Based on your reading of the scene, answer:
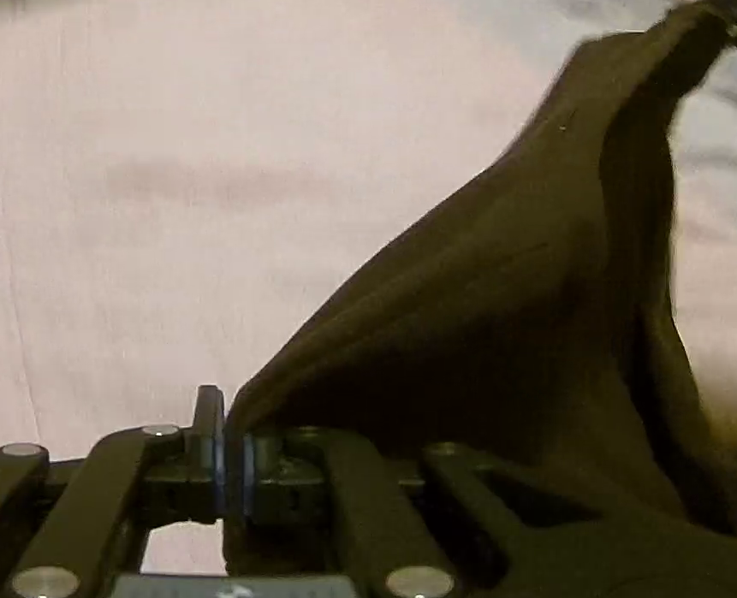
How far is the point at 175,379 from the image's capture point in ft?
1.422

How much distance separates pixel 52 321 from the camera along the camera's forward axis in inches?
18.16

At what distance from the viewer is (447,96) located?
0.679 m

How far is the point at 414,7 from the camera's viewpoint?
82.2cm

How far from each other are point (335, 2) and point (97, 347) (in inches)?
24.03

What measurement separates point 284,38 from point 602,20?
46.0 cm

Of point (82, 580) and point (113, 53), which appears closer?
point (82, 580)

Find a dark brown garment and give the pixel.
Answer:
[520, 299]

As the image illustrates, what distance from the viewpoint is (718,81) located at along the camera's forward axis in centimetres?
71.3

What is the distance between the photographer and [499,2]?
0.843 metres

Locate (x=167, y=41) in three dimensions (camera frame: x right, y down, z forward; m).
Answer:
(-0.251, -0.334, 0.747)

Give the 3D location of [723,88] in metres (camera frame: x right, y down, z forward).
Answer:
(0.474, -0.258, 0.702)

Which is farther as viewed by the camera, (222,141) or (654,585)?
(222,141)

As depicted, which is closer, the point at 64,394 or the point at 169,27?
the point at 64,394

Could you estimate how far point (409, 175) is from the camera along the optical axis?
0.585 m

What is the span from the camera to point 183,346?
0.452 meters

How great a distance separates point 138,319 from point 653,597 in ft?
1.504

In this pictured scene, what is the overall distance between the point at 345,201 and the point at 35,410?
313 mm

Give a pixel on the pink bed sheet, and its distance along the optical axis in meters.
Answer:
(93, 213), 0.542 meters
